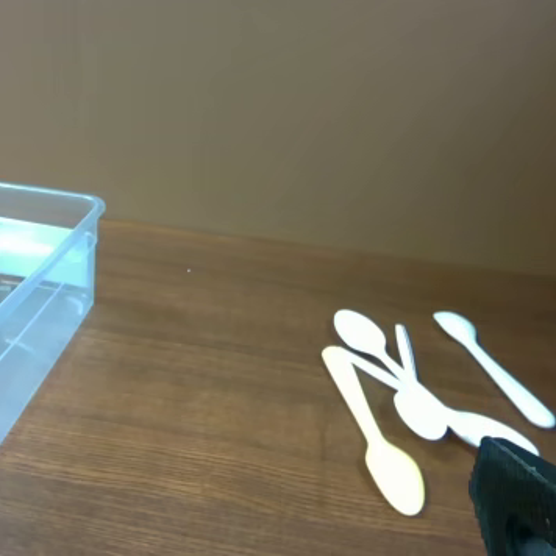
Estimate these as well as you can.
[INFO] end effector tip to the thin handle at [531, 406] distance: 39 centimetres
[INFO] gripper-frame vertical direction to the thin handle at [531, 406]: down
